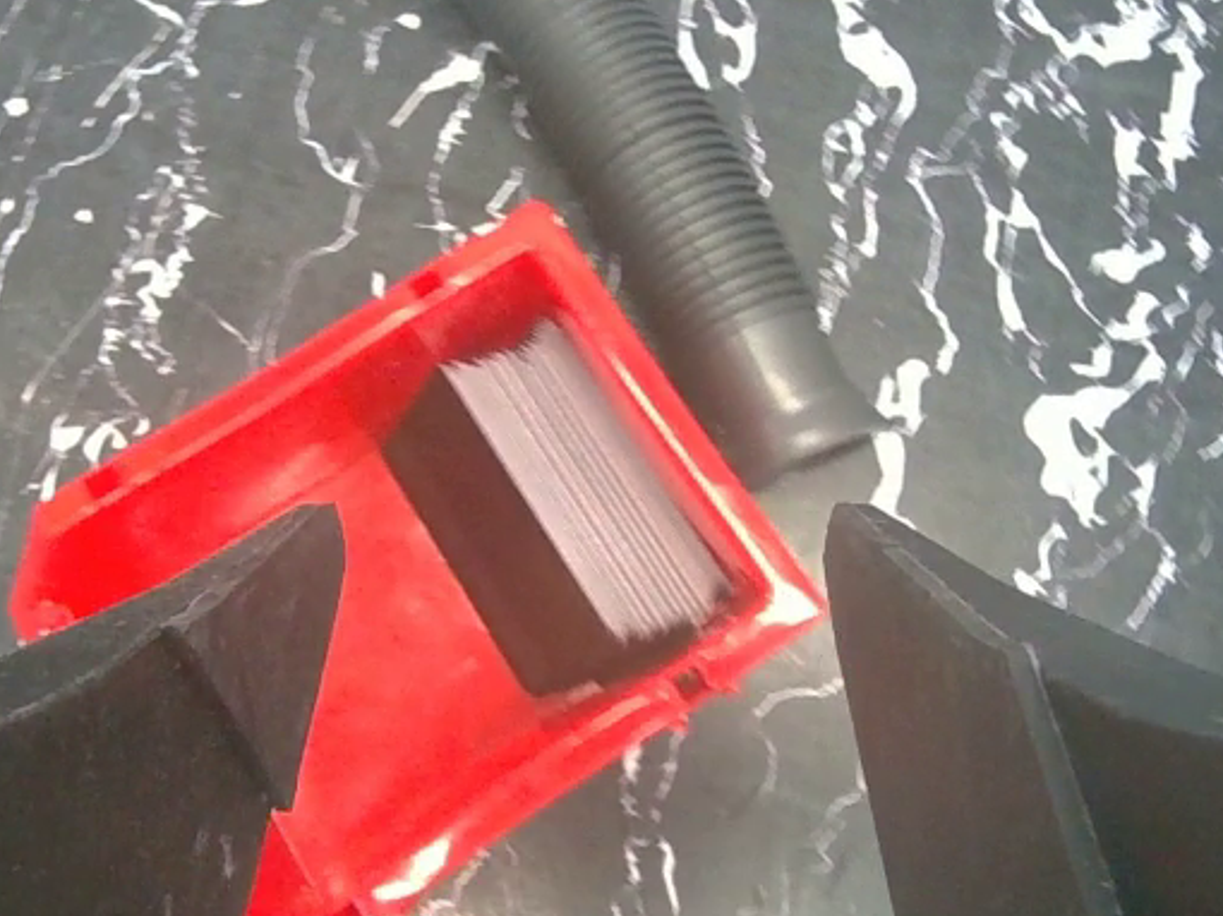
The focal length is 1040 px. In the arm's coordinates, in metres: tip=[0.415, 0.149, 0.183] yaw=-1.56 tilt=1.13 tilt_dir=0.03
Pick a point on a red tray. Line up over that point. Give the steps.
Red tray: at (440, 756)
Spot straight below the gripper: (601, 591)
Gap right in the image: about -0.047 m
Gap up in the image: about -0.042 m
Image right, in the arm's axes = (cos(yaw), sin(yaw)) = (cos(-1.56), sin(-1.56)) = (0.011, -1.000)
Image up, in the arm's axes = (-sin(yaw), cos(yaw)) = (1.000, 0.011)
Move = gap right * image right + gap up * image up = -0.047 * (0.011, -1.000) + (-0.042) * (1.000, 0.011) = (-0.043, 0.047) m
Goal = tip + move = (0.415, 0.149) + (-0.043, 0.047) = (0.372, 0.196) m
Length of the move = sqrt((-0.043)^2 + 0.047^2) = 0.064 m
Lined up before the move (within 0.02 m)? 0.064 >= 0.02, so no
